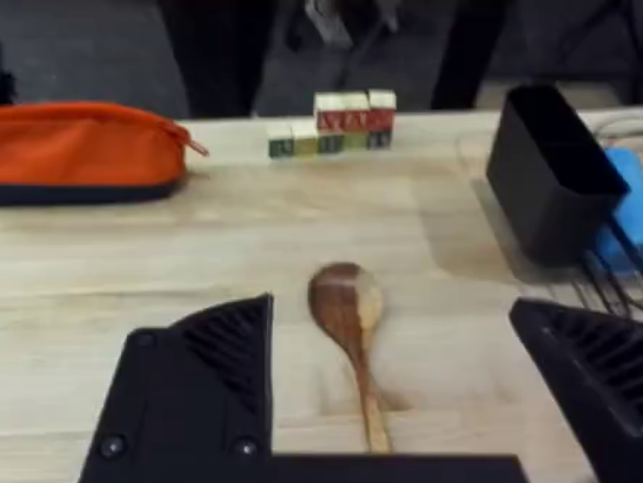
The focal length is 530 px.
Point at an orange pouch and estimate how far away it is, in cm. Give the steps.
Location: (72, 149)
Edges: (80, 102), (84, 203)
Size in the image = √((84 - 80)² + (203 - 102)²) = 101 px
Real size ≈ 10.6 cm
Depth = focal length · real size / size in the image = 530 · 10.6 / 101 = 55.6 cm
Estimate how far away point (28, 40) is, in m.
2.517
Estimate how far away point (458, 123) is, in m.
0.680
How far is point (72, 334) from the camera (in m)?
0.482
